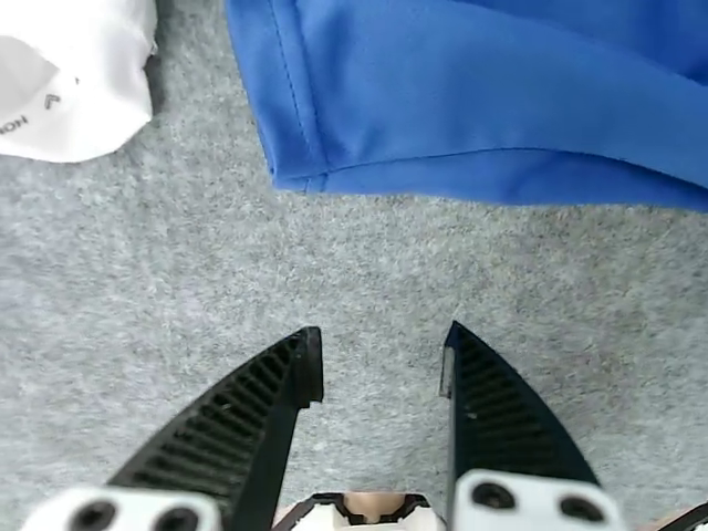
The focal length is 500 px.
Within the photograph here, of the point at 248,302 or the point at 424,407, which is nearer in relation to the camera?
the point at 248,302

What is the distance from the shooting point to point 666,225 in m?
0.191

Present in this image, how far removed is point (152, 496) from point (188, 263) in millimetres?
132

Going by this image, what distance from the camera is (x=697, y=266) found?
0.657 ft

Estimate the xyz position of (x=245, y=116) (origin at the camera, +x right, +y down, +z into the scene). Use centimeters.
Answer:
(-3.2, -4.8, 16.9)

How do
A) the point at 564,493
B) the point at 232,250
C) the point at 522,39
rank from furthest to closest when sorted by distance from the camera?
the point at 232,250, the point at 522,39, the point at 564,493

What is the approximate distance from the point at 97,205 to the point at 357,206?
0.095 m

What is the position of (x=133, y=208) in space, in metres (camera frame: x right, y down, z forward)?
(-0.077, -0.019, 0.186)

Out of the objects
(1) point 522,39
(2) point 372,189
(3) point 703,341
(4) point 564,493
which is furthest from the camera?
(3) point 703,341

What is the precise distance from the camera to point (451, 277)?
0.664 feet

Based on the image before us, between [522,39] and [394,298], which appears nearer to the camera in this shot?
[522,39]

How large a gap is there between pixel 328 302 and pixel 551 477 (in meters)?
0.136

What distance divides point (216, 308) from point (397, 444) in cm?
11.6

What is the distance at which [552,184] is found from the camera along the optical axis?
6.79 inches

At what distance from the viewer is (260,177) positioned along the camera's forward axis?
0.590 ft

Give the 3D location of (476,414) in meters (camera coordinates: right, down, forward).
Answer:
(0.026, 0.029, 0.096)

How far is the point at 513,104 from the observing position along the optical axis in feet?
0.502

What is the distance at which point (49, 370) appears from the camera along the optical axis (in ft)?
0.748

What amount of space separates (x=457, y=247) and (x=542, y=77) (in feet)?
0.227

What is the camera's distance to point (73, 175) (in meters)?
0.179

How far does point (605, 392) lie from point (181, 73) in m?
0.224

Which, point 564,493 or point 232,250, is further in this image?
point 232,250

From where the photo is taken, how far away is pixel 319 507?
0.276 metres
